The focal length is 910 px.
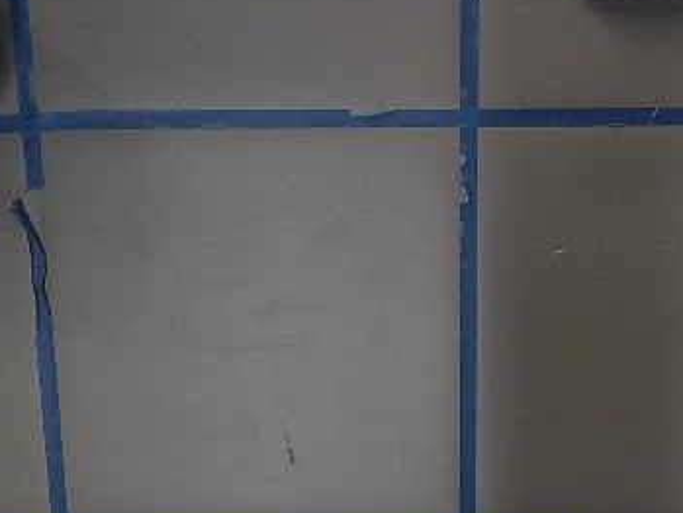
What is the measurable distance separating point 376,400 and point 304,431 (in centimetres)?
4.6

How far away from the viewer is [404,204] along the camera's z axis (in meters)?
0.50

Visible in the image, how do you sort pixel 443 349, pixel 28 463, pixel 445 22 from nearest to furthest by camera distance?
pixel 445 22 < pixel 443 349 < pixel 28 463

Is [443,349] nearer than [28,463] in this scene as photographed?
Yes

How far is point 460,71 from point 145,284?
212mm

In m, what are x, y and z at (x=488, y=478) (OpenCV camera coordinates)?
(0.085, 0.129, 0.521)

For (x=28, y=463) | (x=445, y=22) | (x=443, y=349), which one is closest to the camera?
(x=445, y=22)

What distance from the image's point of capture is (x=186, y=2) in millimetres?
493

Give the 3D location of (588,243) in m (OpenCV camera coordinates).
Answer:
(0.136, -0.007, 0.491)

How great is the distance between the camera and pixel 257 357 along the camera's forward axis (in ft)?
1.72

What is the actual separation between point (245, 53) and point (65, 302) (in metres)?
0.17

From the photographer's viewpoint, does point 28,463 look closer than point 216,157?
No

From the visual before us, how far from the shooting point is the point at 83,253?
1.721 feet

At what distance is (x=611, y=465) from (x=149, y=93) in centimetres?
33.3

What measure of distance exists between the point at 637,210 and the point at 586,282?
0.161 feet

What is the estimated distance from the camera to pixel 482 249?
0.50 metres

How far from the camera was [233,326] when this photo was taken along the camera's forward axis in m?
0.52

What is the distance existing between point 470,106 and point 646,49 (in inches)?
3.89

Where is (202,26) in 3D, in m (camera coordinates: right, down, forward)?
(-0.073, -0.123, 0.495)

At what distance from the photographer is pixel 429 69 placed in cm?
48.4

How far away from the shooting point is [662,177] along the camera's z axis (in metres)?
0.48

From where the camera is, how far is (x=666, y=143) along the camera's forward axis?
0.48 meters
